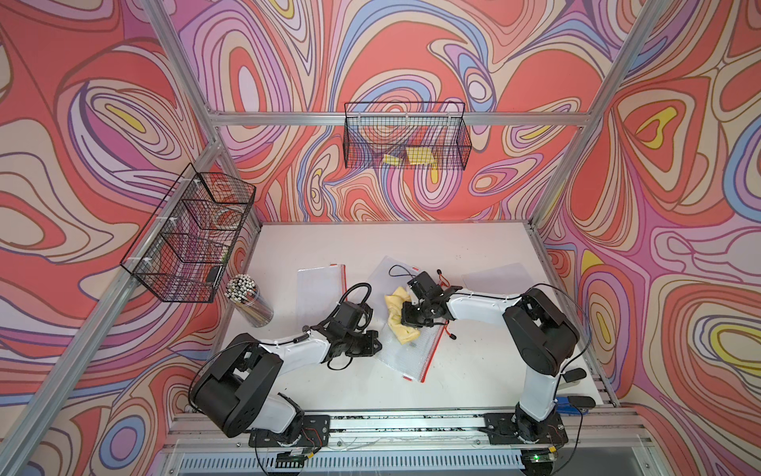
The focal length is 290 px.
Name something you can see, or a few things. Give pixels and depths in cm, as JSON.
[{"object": "yellow sticky note pad", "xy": [417, 154], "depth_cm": 91.5}, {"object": "small yellow sticky note", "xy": [391, 159], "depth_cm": 83.9}]
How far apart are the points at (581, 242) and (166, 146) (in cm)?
127.4
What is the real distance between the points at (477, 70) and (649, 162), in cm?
50.8
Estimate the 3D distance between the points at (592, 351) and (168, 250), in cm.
126.1
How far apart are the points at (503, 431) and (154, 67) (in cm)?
126.4
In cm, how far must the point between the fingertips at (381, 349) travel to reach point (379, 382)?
9.1
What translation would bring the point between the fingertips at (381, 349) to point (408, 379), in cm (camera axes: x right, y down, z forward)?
7.8, 7.1, -4.3
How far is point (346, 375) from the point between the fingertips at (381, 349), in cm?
12.5
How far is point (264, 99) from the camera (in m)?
0.883
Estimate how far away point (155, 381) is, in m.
0.712
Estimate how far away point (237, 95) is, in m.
0.869
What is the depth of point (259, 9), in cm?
72.6
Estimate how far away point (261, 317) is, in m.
0.909
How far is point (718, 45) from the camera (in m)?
0.579
